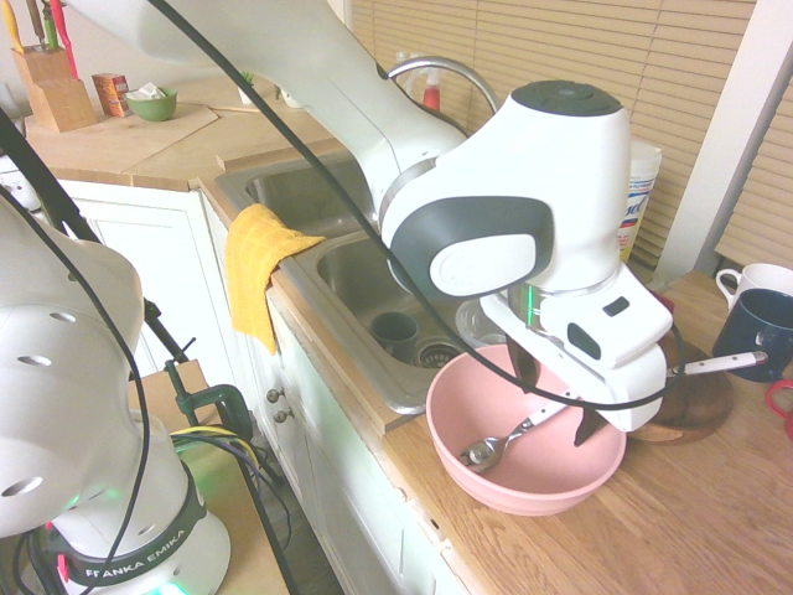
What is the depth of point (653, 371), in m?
0.36
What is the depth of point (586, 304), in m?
0.36
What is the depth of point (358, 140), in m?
0.38
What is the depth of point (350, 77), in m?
0.34
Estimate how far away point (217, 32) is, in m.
0.23
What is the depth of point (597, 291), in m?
0.36
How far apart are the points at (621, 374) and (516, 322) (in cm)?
13.1
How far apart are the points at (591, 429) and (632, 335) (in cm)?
14.7
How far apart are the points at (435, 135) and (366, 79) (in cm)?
6.4
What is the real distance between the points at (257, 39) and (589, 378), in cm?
33.9
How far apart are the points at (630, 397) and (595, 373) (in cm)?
3.8
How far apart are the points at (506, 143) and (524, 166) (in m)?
0.02
